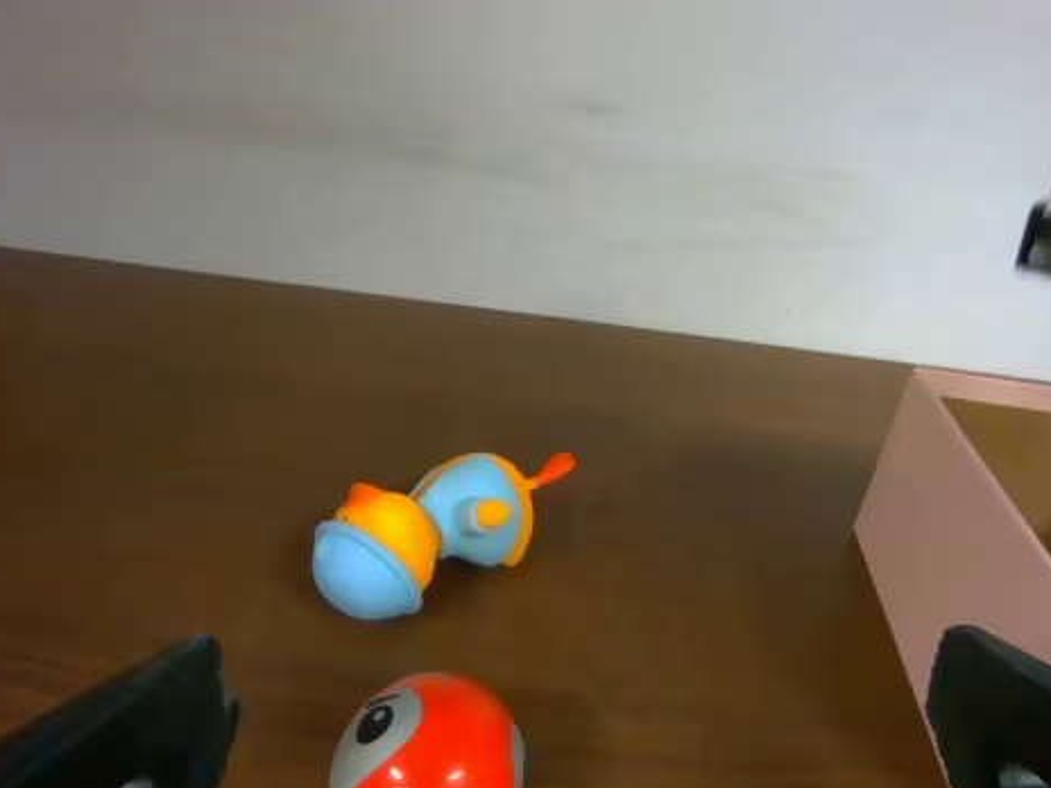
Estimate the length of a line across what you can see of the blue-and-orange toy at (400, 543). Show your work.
Actual size ~ 9.7 cm
Endpoints: (314, 566), (531, 509)
Apparent size = sqrt((531 - 314)**2 + (566 - 509)**2) = 224 px
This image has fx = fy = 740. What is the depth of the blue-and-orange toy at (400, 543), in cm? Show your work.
Depth = focal length * actual size / apparent size = 740 * 9.7 / 224 = 32.0 cm
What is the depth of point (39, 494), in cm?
36.7
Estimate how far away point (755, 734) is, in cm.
29.2
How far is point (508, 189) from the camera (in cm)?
58.3
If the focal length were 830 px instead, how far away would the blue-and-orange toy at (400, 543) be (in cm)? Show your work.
Depth = focal length * actual size / apparent size = 830 * 9.7 / 224 = 35.9 cm
